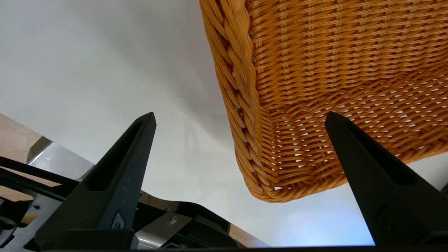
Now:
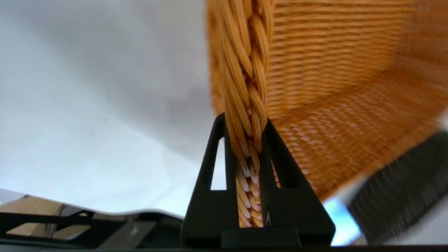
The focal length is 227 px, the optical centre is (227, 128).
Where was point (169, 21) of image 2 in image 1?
hidden
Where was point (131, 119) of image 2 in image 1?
[193, 119]
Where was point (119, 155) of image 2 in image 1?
[177, 149]
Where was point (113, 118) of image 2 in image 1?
[179, 116]
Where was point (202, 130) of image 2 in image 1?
hidden
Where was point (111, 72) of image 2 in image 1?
[187, 77]
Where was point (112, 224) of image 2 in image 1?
[155, 212]
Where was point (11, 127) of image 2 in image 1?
[105, 112]
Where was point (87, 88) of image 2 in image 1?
[165, 87]
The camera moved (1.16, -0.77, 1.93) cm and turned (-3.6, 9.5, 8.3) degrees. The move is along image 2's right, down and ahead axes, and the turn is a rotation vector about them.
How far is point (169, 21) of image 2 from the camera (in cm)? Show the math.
Same point in image 1: hidden, so can't triangulate
Estimated depth ≈ 16.3 cm
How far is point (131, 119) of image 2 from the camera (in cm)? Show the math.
Same point in image 1: (193, 119)
Lens distortion: small
With the camera's turn undone = (193, 119) rotated by (3.6, -9.5, -8.3) degrees = (151, 112)
Shift in x = 151 - 131 = 20 px
Pixels from centre = 151 - 227 = -76 px
Depth = (focal length · move right - pixels from centre · move ahead) / shift = (227 · 1.16 - (-76) · 1.93) / 20 = (263.32 - (-146.68)) / 20 = 410 / 20 = 20.5 cm
